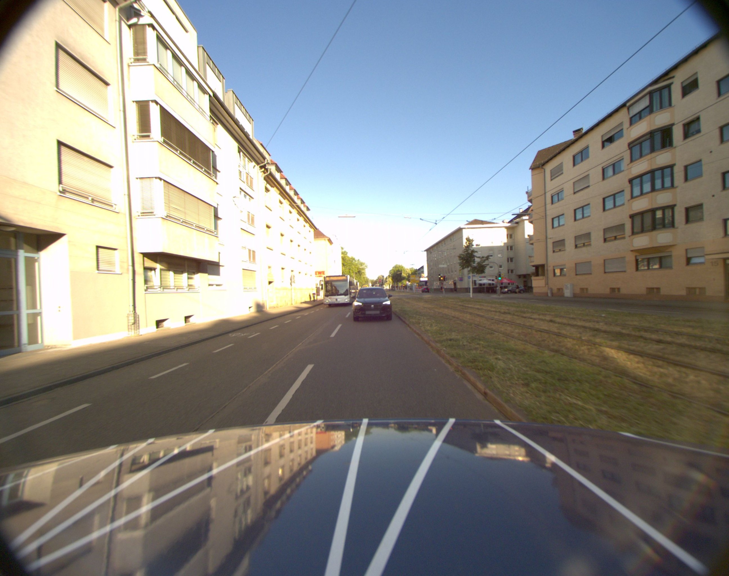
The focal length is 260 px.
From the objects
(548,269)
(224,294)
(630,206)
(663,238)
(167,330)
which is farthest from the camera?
(548,269)

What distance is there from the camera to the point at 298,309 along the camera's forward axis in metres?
22.1

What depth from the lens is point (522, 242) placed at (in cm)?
5580

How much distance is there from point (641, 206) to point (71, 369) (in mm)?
31025

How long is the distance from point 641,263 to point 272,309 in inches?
1177

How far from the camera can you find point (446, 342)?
7.45 m

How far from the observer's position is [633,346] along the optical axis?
653cm

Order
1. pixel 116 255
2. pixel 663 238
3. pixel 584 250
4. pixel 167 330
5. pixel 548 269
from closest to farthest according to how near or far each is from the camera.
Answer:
pixel 116 255 < pixel 167 330 < pixel 663 238 < pixel 584 250 < pixel 548 269

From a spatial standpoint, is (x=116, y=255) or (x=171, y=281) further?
(x=171, y=281)

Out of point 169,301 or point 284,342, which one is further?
point 169,301

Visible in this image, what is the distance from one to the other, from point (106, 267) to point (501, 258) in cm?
6281

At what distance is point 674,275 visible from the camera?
58.0 ft

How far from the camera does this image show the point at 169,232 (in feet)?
31.6

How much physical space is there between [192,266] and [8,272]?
214 inches

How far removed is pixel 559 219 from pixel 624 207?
24.4ft

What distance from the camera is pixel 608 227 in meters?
22.5

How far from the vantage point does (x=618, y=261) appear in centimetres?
2178

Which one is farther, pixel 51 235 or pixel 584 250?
pixel 584 250

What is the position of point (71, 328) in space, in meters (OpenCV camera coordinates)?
(-8.21, 1.04, 7.13)

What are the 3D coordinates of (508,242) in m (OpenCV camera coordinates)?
(32.53, -11.05, 58.23)

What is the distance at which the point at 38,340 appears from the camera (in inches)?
280

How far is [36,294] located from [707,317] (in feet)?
87.1

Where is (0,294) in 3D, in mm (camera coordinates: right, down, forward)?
(-10177, 106, 7129)
